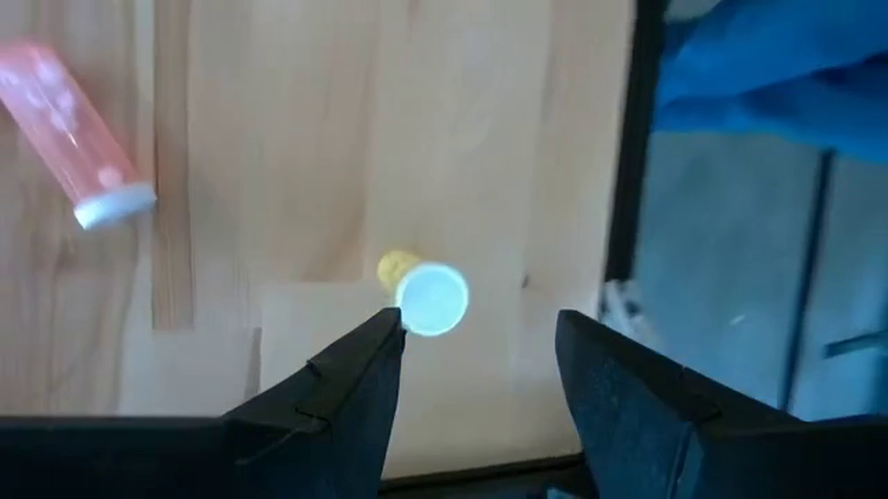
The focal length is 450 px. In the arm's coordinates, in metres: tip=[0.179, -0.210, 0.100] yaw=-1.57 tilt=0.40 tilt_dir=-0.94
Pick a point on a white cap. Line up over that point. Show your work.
White cap: pixel (128, 200)
Where the gripper would land: (391, 265)
Offset right in the picture ≈ -0.103 m
Offset up in the picture ≈ 0.032 m
Picture right, in the arm's axes = (cos(yaw), sin(yaw)) = (cos(-1.57), sin(-1.57)) = (0.001, -1.000)
Picture up, in the arm's axes = (-sin(yaw), cos(yaw)) = (1.000, 0.001)
Move = offset right * picture right + offset up * picture up = -0.103 * (0.001, -1.000) + 0.032 * (1.000, 0.001) = (0.032, 0.103) m
New position = tip + move = (0.179, -0.210) + (0.032, 0.103) = (0.211, -0.107) m
Length of the move = sqrt(0.032^2 + 0.103^2) = 0.108 m
Lined up to begin with (within 0.02 m)? 0.108 >= 0.02, so no
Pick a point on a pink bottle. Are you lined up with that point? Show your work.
Pink bottle: pixel (45, 99)
Where the gripper would land: (391, 265)
Offset right in the picture ≈ -0.132 m
Offset up in the picture ≈ 0.070 m
Picture right, in the arm's axes = (cos(yaw), sin(yaw)) = (cos(-1.57), sin(-1.57)) = (0.001, -1.000)
Picture up, in the arm's axes = (-sin(yaw), cos(yaw)) = (1.000, 0.001)
Move = offset right * picture right + offset up * picture up = -0.132 * (0.001, -1.000) + 0.070 * (1.000, 0.001) = (0.070, 0.132) m
New position = tip + move = (0.179, -0.210) + (0.070, 0.132) = (0.249, -0.078) m
Length of the move = sqrt(0.070^2 + 0.132^2) = 0.149 m
Lined up (within 0.02 m)? 0.149 >= 0.02, so no
